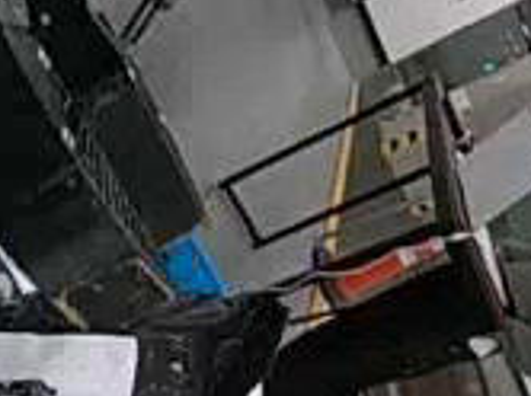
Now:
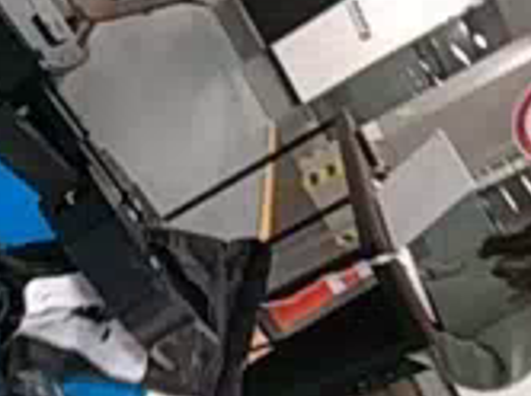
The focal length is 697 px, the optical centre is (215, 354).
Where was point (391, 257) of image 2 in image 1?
[468, 235]
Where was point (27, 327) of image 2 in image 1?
moved
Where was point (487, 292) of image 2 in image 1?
out of view
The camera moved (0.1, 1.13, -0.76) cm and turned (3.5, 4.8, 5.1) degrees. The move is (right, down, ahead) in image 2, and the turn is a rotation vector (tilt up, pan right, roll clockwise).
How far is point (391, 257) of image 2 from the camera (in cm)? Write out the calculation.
Same point in image 1: (468, 235)
Lens distortion: small
Corrected for the turn = (468, 235) rotated by (-3.5, -4.8, -5.1) degrees = (393, 262)
Disparity in y = 262 - 257 = 5 px, too small to triangulate
Estimated depth: about 166.0 cm
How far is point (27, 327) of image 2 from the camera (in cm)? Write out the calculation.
Same point in image 1: it moved, so can't triangulate
Estimated depth: about 30.1 cm
